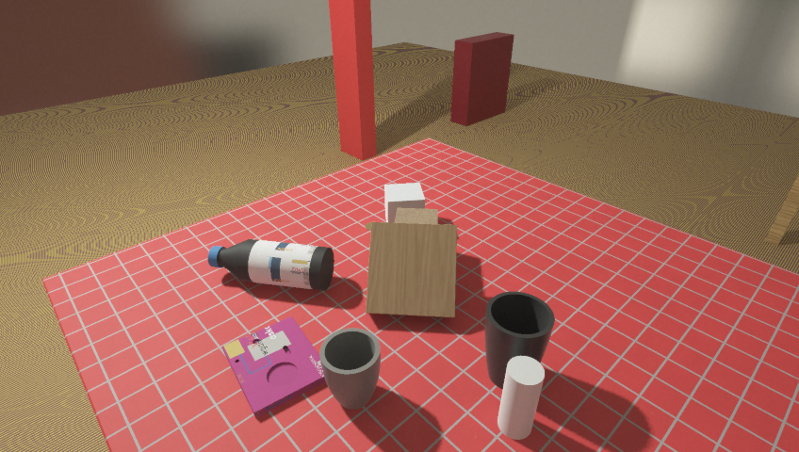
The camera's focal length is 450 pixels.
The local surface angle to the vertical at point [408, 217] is 90°.
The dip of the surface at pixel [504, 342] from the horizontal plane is 88°.
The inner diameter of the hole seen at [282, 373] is 0.03 meters.
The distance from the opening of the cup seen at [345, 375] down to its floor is 0.06 meters.
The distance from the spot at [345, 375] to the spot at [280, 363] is 0.12 meters.
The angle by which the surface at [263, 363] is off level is 0°.
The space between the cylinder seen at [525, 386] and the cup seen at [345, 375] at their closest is 0.12 meters.
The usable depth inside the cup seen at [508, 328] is 0.09 meters.
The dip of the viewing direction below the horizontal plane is 32°.
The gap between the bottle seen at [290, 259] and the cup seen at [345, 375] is 0.13 meters.
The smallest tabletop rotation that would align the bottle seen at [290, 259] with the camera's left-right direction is 11°.
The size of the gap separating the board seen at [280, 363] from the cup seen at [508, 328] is 0.17 meters.
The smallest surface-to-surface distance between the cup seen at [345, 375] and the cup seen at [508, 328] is 0.11 meters.
